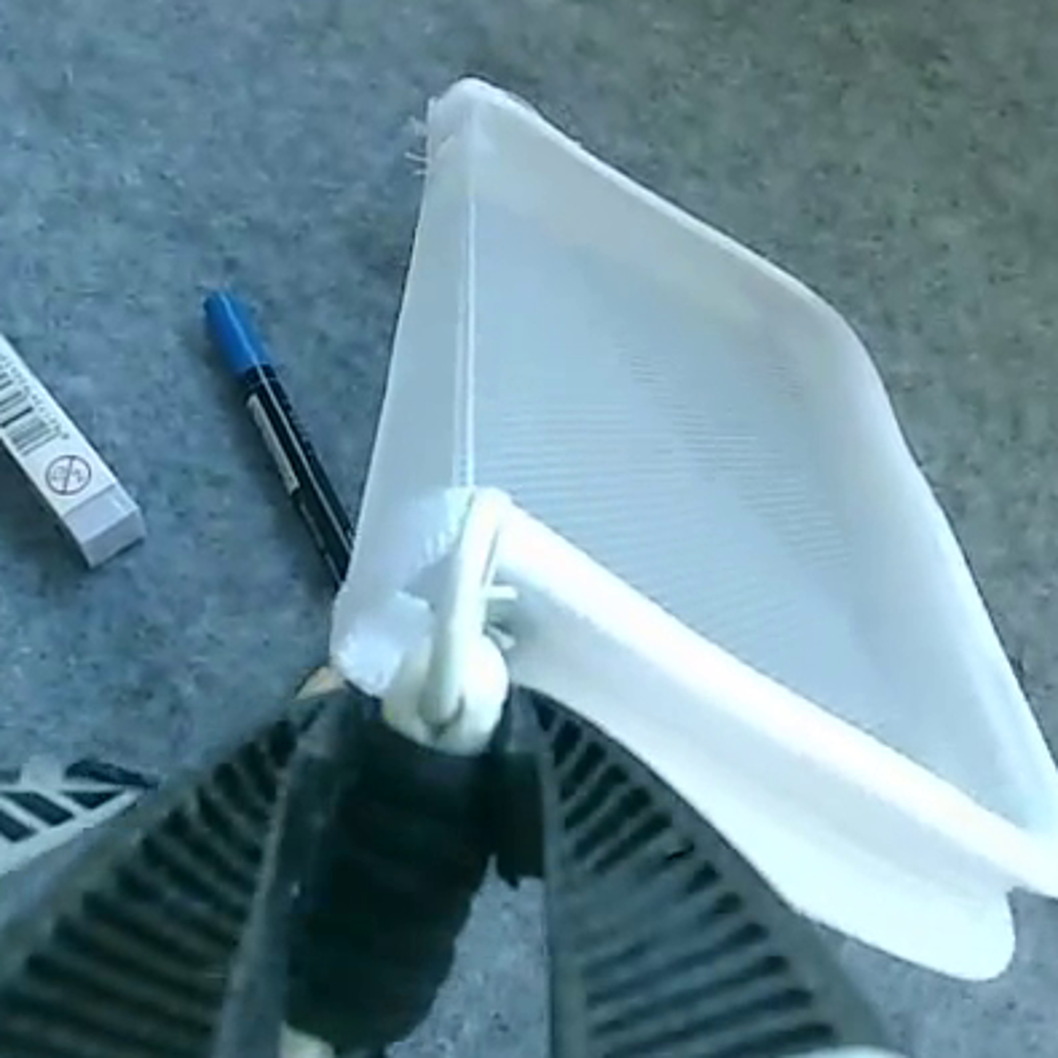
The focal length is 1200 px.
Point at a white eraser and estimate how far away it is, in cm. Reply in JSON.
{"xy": [41, 451], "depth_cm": 29.1}
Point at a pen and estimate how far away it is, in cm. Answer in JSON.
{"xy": [271, 429], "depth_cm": 30.5}
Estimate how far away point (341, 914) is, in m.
0.119
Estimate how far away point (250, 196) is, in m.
0.343
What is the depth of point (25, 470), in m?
0.287
